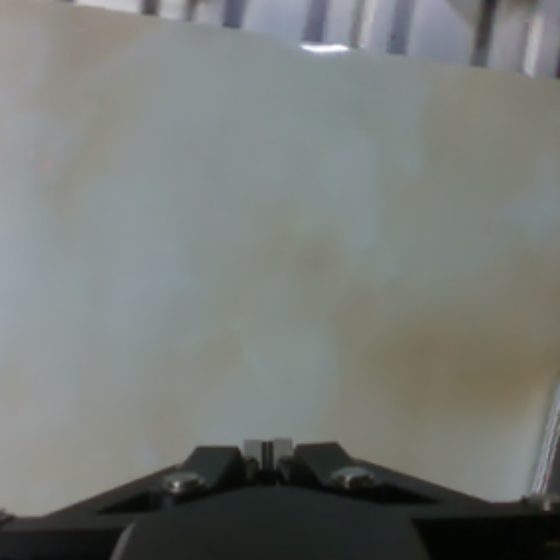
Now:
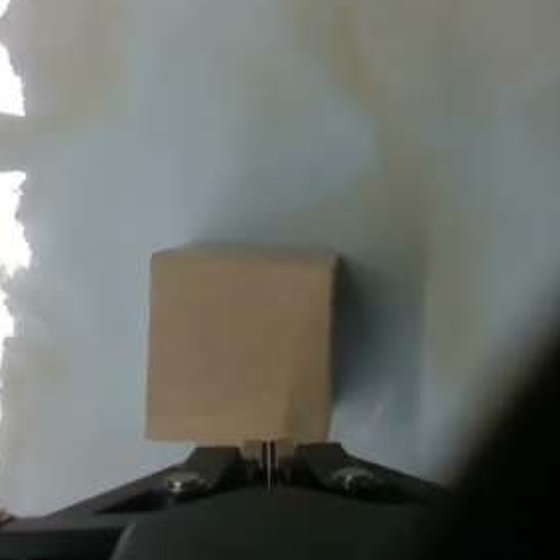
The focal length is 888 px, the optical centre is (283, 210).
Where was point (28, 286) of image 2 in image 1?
out of view
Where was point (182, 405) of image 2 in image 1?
out of view
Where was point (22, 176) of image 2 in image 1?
out of view
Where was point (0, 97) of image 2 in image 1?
out of view
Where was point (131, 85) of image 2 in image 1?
out of view
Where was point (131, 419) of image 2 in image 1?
out of view
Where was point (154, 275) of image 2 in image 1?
out of view
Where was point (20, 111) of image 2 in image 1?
out of view
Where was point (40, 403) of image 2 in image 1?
out of view
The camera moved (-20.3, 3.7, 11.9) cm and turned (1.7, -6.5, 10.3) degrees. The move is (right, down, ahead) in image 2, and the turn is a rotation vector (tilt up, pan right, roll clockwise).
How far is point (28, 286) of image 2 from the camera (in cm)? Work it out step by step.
Match in image 1: out of view, so can't triangulate
Estimated depth ~ 35.1 cm
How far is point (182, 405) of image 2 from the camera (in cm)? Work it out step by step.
Match in image 1: out of view, so can't triangulate
Estimated depth ~ 28.2 cm
